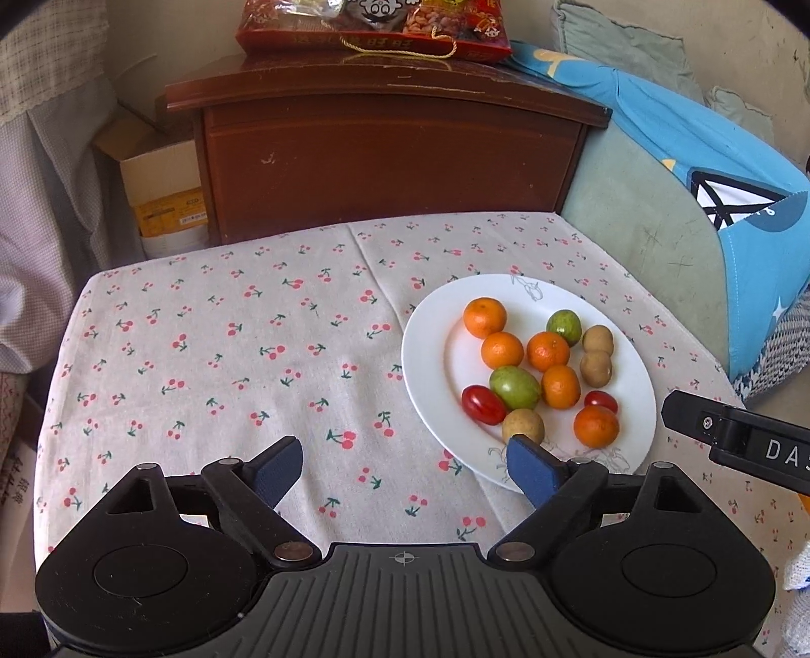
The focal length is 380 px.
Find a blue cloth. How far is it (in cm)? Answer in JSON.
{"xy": [693, 145], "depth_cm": 25.7}
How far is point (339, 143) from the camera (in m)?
0.330
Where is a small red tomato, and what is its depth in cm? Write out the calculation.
Position in the image: (482, 405)
Edges: (472, 418), (493, 392)
Size in the image = sqrt((493 - 472)^2 + (418 - 392)^2) = 33 px
Physical size ≈ 2.1 cm
Distance = focal length * physical size / size in the image = 380 * 2.1 / 33 = 24.2 cm
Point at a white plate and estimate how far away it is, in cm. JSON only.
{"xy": [443, 362], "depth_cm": 26.3}
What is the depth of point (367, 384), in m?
0.250
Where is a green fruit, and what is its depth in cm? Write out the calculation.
Position in the image: (513, 384)
Edges: (497, 368), (535, 406)
Size in the image = sqrt((535 - 497)^2 + (406 - 368)^2) = 54 px
Physical size ≈ 3.5 cm
Distance = focal length * physical size / size in the image = 380 * 3.5 / 54 = 24.6 cm
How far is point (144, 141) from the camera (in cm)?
43.2
